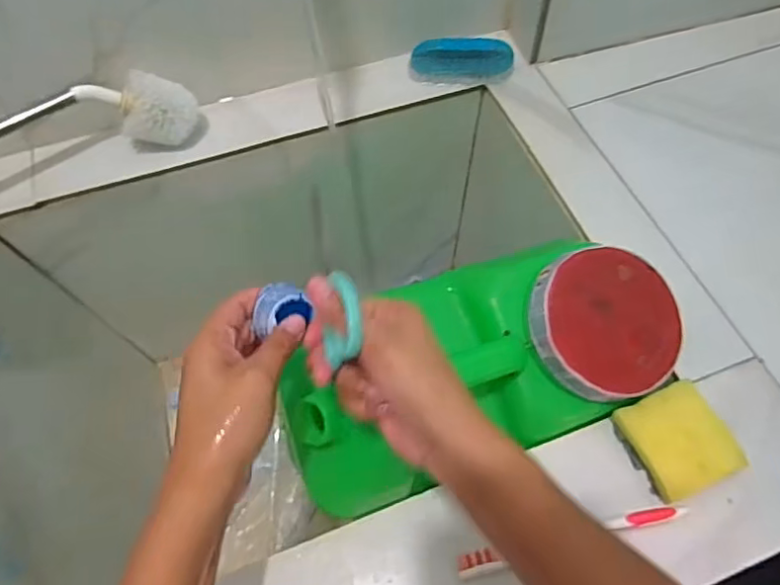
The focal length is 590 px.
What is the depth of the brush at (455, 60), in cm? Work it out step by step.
Edges: (409, 60), (514, 60)
Physical size across the line of sight: about 12.7 cm
Apparent size = 514 - 409 = 105 px
Distance = focal length * physical size / apparent size = 590 * 12.7 / 105 = 71.4 cm
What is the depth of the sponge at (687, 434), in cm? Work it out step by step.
Edges: (651, 394), (709, 487)
Physical size across the line of sight: about 8.8 cm
Apparent size = sqrt((709 - 651)^2 + (487 - 394)^2) = 110 px
Distance = focal length * physical size / apparent size = 590 * 8.8 / 110 = 47.2 cm
